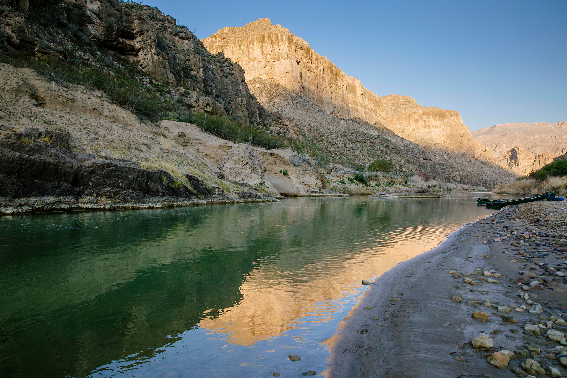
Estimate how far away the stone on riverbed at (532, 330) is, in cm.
289.5
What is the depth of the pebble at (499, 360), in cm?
239.8
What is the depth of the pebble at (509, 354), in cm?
247.9
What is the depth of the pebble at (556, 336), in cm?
269.5
